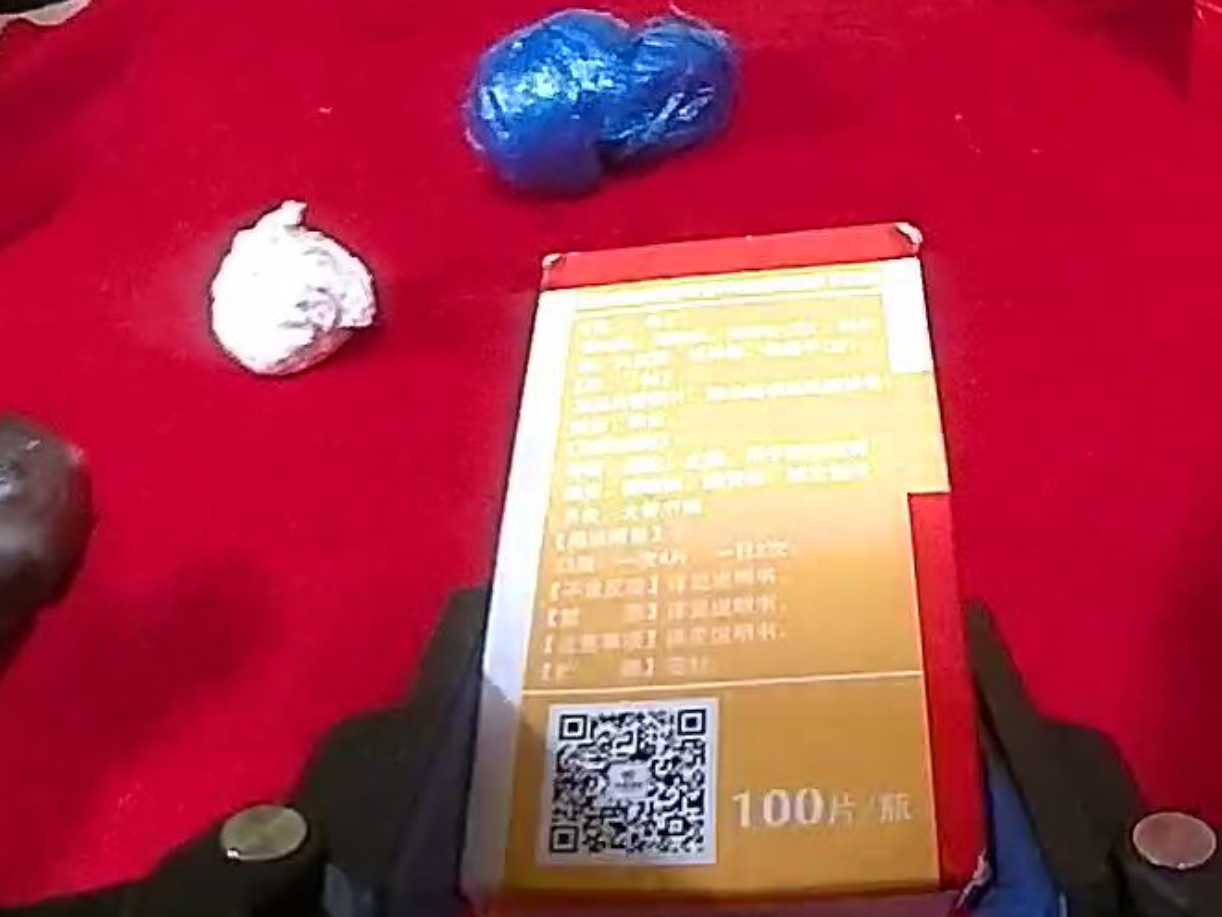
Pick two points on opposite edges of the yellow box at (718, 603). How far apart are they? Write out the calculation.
Actual size ≈ 3.7 cm
Edge pixels: (491, 606), (957, 600)
Size in the image = √((957 − 491)² + (606 − 600)²) = 466 px
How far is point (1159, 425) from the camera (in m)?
0.273
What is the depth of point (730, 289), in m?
0.108
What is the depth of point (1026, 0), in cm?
50.4
